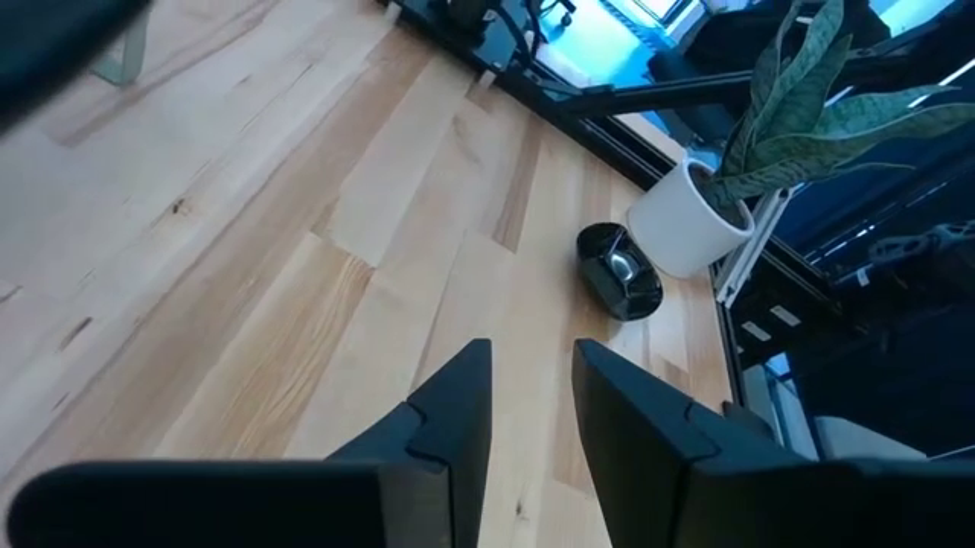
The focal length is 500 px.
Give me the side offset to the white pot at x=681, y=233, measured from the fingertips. 16.5 centimetres right
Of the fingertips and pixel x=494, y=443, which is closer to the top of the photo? the fingertips
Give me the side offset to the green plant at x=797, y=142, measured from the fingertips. 22.9 centimetres right
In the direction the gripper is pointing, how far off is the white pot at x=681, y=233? 34.6 centimetres
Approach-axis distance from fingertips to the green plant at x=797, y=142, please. 30.1 centimetres
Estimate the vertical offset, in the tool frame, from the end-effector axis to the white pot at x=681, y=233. 6.0 centimetres down
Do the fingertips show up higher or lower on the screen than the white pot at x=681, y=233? lower
